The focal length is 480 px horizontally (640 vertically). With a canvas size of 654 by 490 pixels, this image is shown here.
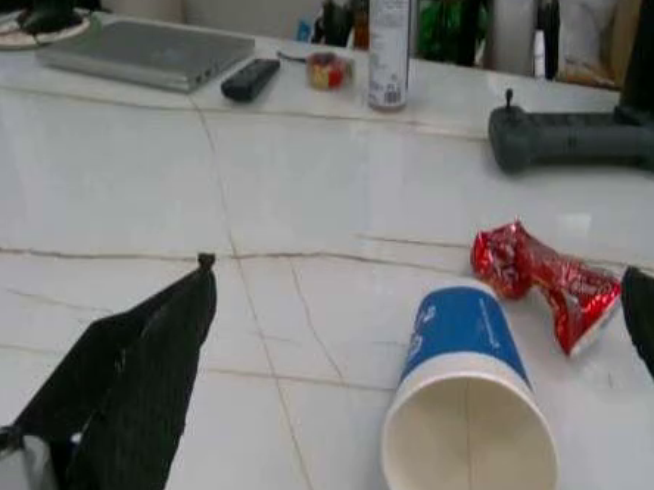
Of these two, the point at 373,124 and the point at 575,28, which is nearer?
the point at 373,124

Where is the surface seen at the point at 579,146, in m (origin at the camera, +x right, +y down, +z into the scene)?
(0.285, -0.084, 0.519)

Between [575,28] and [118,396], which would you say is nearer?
[118,396]

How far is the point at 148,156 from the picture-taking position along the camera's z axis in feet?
1.978

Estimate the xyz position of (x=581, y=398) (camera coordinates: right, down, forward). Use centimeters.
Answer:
(17.8, 8.0, 31.7)

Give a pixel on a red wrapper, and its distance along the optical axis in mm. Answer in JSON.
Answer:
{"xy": [548, 281], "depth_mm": 345}

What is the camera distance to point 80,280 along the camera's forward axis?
1.449ft

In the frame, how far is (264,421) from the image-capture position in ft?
1.060

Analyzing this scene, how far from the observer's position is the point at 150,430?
0.087m

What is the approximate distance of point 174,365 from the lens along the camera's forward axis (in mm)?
97

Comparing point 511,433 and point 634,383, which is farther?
point 634,383

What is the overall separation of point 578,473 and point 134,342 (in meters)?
0.286

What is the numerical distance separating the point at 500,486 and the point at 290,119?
1.609 ft

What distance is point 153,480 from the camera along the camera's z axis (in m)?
0.088

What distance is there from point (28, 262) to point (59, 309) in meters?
0.078

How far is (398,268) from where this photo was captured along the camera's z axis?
16.95 inches

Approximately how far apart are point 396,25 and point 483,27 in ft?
1.358

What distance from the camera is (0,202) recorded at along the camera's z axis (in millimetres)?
545

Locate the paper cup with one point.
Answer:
[467, 420]
